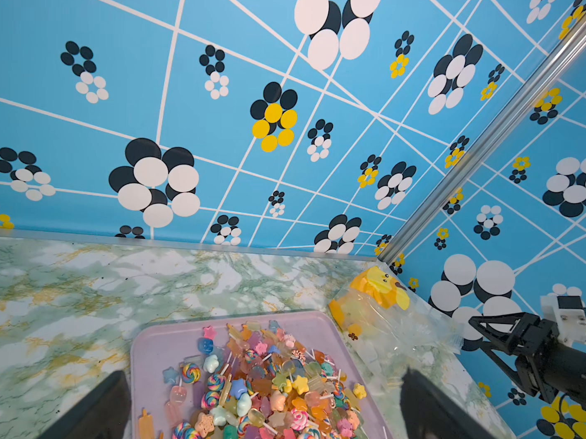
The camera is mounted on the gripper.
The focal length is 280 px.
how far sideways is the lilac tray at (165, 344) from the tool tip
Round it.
14 cm to the left

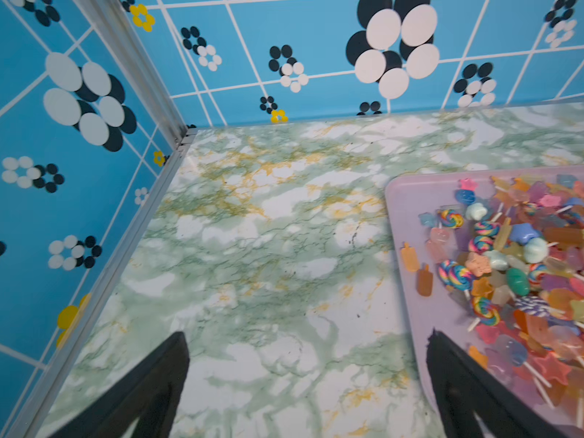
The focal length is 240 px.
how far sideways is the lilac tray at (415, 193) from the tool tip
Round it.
16 cm to the right

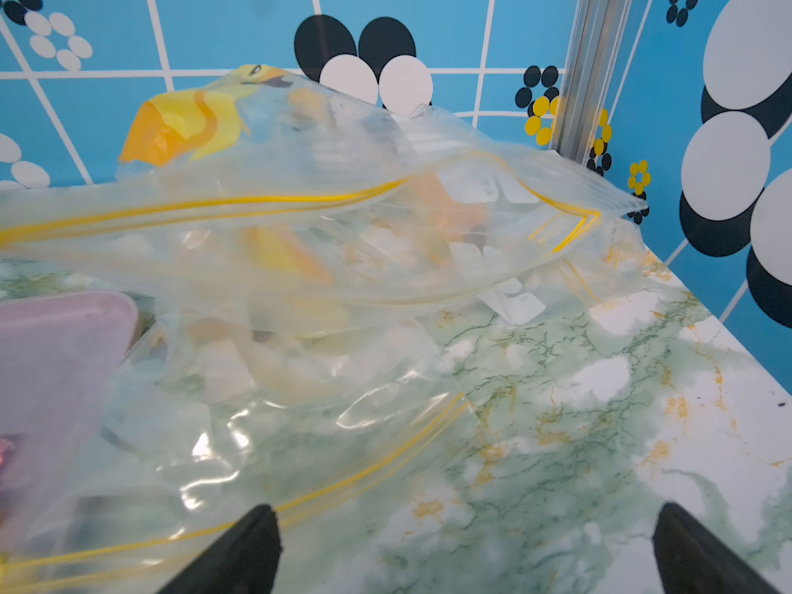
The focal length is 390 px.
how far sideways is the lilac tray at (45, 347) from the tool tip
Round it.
23 cm to the left

